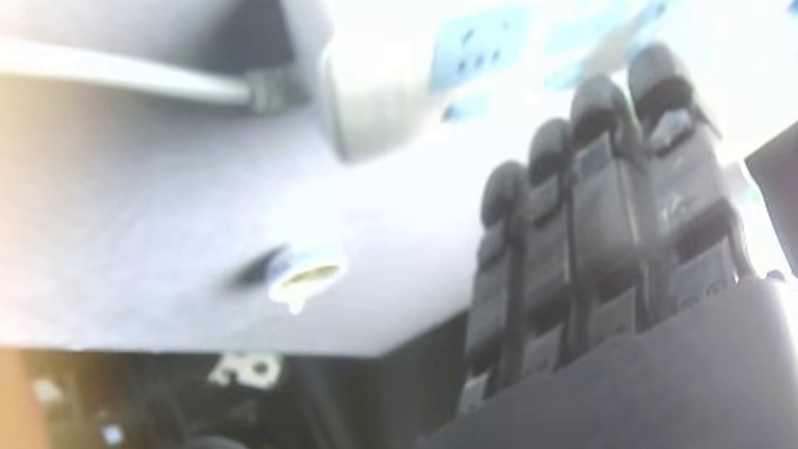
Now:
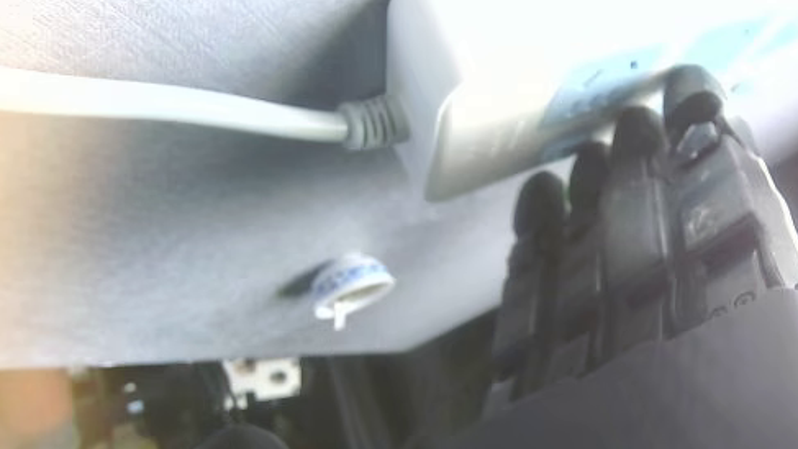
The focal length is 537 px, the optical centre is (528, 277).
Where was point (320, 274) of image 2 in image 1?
[274, 258]
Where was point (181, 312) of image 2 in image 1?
[142, 293]
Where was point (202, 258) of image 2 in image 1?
[158, 235]
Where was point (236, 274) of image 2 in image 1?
[193, 255]
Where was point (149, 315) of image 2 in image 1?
[113, 295]
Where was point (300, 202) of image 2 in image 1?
[245, 180]
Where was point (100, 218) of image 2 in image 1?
[63, 189]
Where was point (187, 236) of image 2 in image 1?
[143, 211]
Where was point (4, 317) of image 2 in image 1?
out of view
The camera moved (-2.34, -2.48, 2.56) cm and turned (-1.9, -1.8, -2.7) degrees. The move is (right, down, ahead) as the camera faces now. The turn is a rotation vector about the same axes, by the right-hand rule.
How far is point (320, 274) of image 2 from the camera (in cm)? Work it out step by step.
In image 1: (274, 258)
Lens distortion: small
Corrected for the turn = (274, 258) rotated by (1.9, 1.8, 2.7) degrees = (295, 229)
Shift in y = 229 − 274 = -45 px
Pixels from centre = 229 − 277 = -48 px
Depth = (focal length × move down − pixels from centre × move ahead) / shift = (537 × (-2.48) − (-48) × 2.56) / (-45) = (-1331.76 − (-122.88)) / (-45) = -1208.88 / (-45) = 26.9 cm
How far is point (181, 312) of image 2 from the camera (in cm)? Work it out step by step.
In image 1: (142, 293)
Lens distortion: small
Corrected for the turn = (142, 293) rotated by (1.9, 1.8, 2.7) degrees = (167, 258)
Shift in y = 258 − 312 = -54 px
Pixels from centre = 258 − 277 = -19 px
Depth = (focal length × move down − pixels from centre × move ahead) / shift = (537 × (-2.48) − (-19) × 2.56) / (-54) = (-1331.76 − (-48.64)) / (-54) = -1283.12 / (-54) = 23.8 cm
